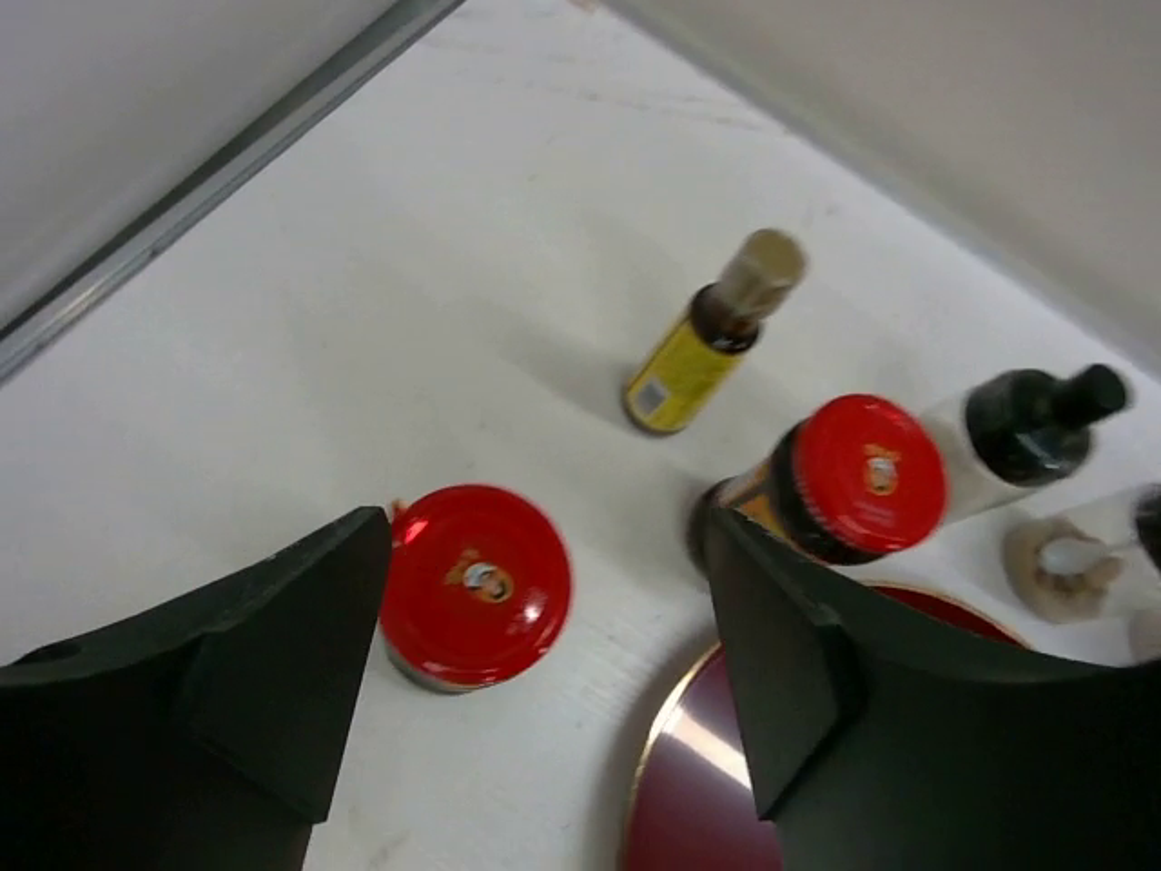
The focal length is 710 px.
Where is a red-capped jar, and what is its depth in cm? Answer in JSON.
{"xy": [478, 594], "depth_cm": 22.7}
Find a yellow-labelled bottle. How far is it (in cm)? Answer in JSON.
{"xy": [712, 336], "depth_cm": 31.8}
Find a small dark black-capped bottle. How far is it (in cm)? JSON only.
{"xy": [1013, 436], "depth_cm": 33.4}
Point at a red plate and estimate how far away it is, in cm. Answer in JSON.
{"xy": [695, 821], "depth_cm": 34.1}
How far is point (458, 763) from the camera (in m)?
0.332
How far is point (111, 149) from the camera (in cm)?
40.2
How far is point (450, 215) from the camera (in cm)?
43.6
